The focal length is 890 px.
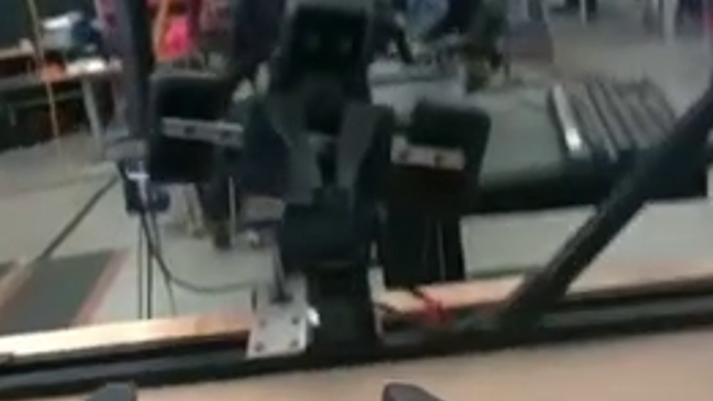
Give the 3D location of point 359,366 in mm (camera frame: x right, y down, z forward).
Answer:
(0, 143, 767)

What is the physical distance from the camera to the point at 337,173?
517 mm

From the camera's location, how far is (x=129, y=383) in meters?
0.77

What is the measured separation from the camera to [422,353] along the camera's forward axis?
770 millimetres

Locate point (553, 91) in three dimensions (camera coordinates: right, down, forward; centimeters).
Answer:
(26.3, -14.9, 131.8)

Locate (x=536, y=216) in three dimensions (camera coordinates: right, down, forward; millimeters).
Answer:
(195, 20, 1054)

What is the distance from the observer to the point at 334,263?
2.449ft

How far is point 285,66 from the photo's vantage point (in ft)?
1.66

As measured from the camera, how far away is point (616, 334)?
2.531ft

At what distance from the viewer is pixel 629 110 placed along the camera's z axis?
115.5 cm

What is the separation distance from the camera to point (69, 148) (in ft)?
17.16

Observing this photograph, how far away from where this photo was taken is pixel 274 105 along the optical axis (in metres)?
0.51
